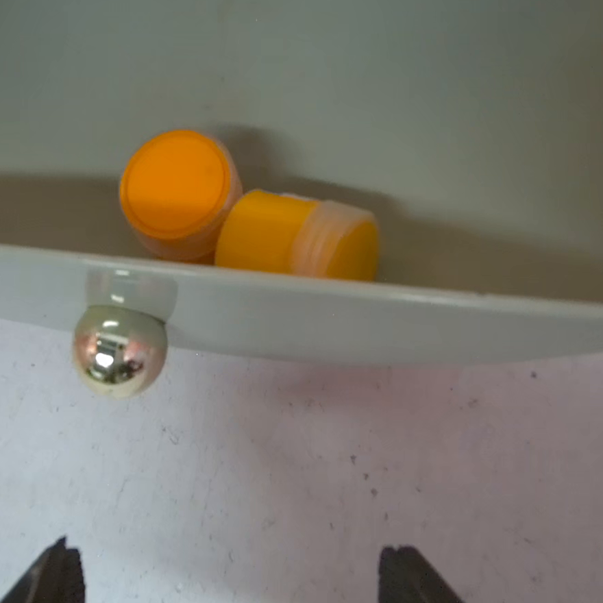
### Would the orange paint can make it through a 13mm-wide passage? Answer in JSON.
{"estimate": false}

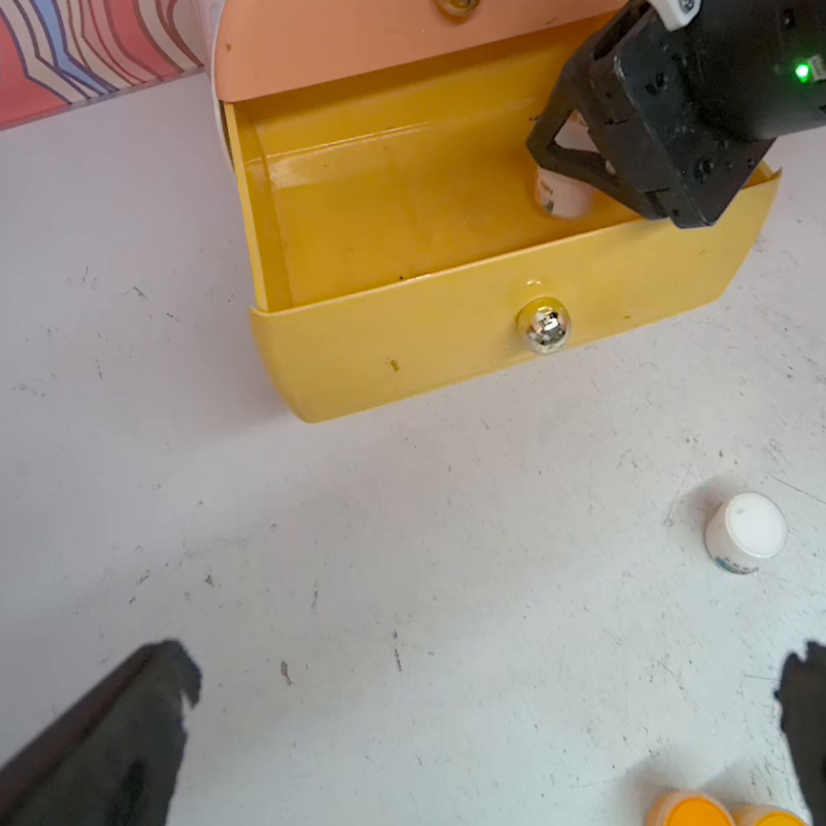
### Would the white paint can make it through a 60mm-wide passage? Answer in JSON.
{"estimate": true}

